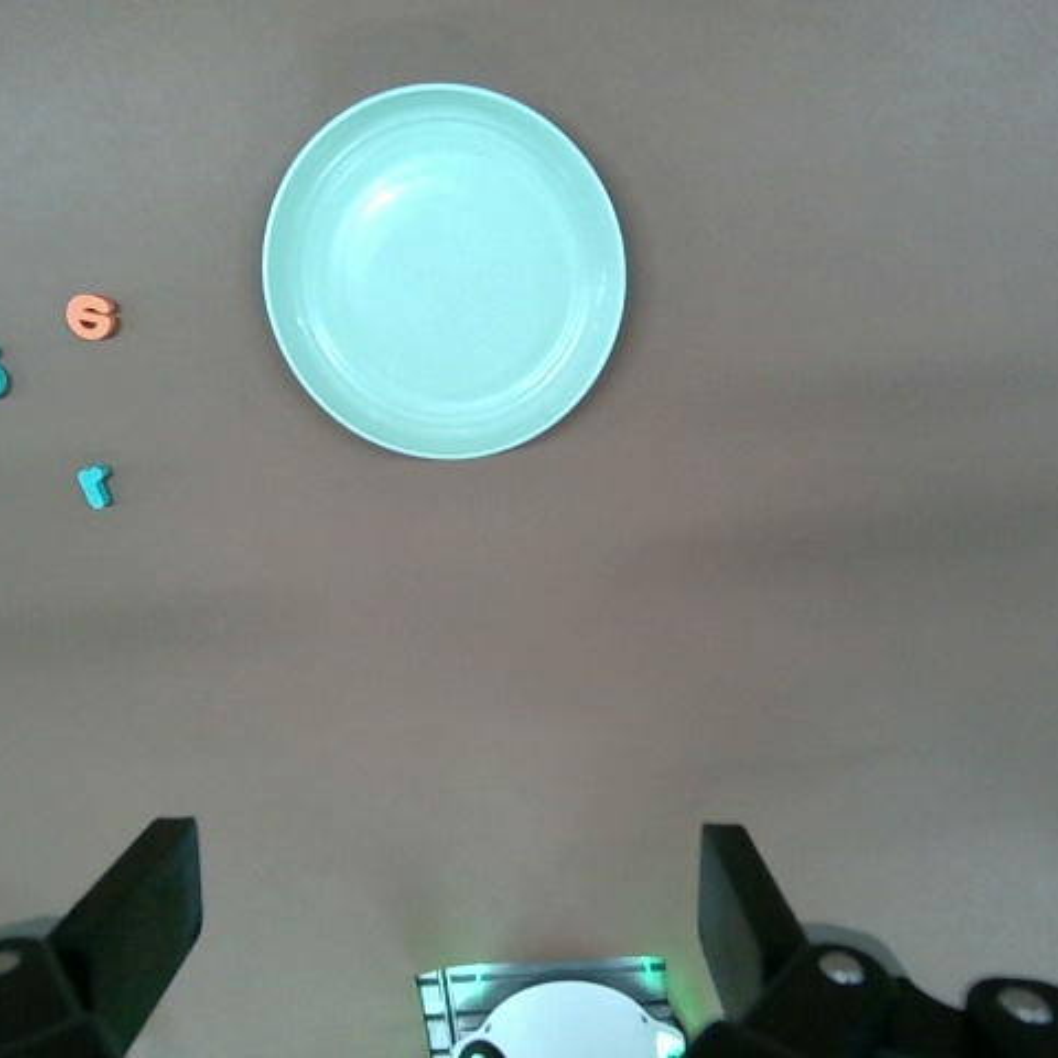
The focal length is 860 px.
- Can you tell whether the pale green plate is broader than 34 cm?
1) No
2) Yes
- 1
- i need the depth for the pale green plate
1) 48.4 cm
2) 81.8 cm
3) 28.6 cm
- 1
